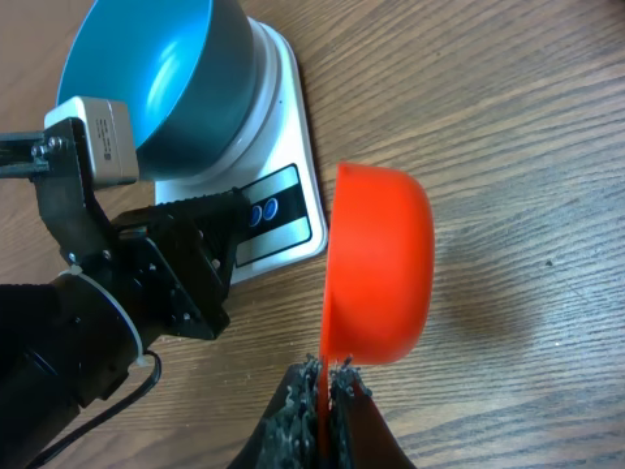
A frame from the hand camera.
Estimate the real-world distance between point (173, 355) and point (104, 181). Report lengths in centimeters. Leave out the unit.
18.5
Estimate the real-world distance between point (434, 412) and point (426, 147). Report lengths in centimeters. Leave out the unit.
15.3
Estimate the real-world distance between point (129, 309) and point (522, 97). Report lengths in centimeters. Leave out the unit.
23.7
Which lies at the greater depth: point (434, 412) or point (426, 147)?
point (426, 147)
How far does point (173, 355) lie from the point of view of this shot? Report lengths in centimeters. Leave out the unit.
34.4
